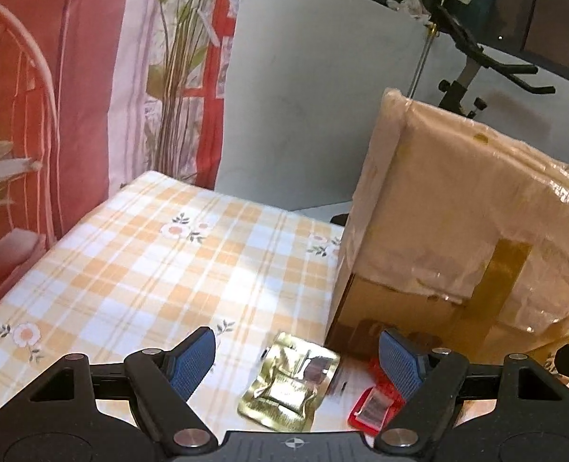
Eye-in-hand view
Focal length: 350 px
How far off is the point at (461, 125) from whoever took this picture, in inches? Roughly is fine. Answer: Somewhere near 8 inches.
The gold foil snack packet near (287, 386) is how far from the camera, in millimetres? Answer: 260 millimetres from the camera.
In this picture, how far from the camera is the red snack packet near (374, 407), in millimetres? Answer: Estimated at 257 millimetres.
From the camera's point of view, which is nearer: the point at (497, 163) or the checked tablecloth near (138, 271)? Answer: The point at (497, 163).
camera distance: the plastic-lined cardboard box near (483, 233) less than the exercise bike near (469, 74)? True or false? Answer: true
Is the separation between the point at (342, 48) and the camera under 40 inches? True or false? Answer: false
